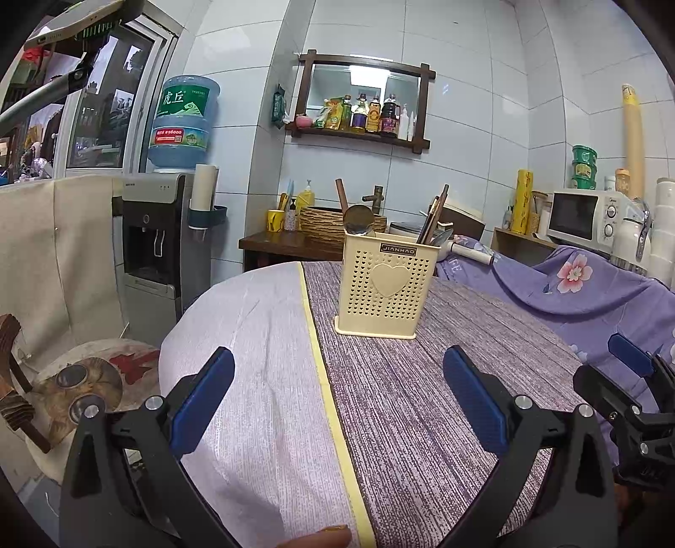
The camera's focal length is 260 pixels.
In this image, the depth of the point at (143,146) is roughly 32.5 inches.
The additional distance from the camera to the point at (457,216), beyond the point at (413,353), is 29.9 inches.
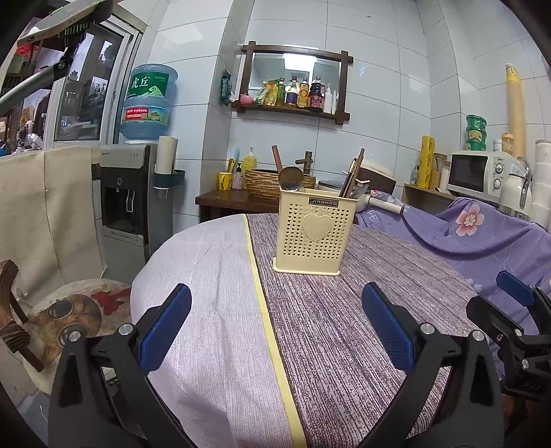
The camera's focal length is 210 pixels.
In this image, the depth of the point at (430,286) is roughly 14.5 inches.
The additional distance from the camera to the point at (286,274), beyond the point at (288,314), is 4.5 inches.
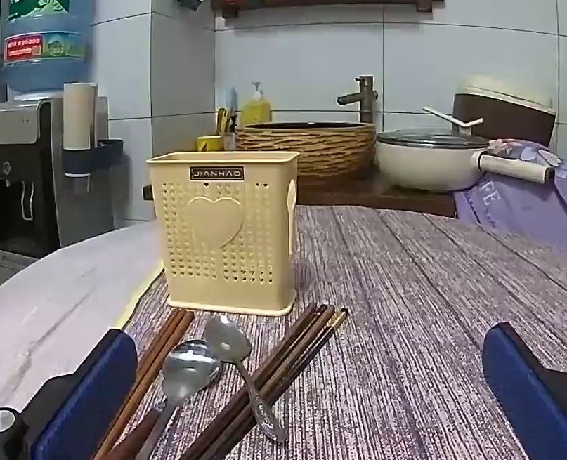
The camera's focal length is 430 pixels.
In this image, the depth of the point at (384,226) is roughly 28.7 inches.
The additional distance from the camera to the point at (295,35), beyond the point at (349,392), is 41.8 inches.
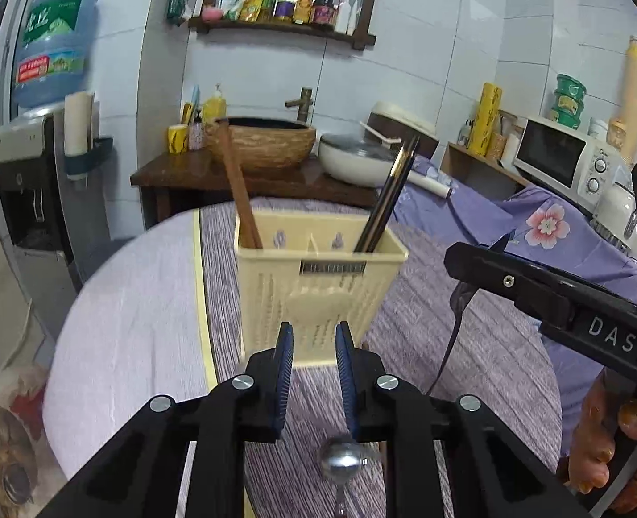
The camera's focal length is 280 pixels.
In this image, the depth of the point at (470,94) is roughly 42.1 inches.
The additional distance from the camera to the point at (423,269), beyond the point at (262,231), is 10.1 inches.
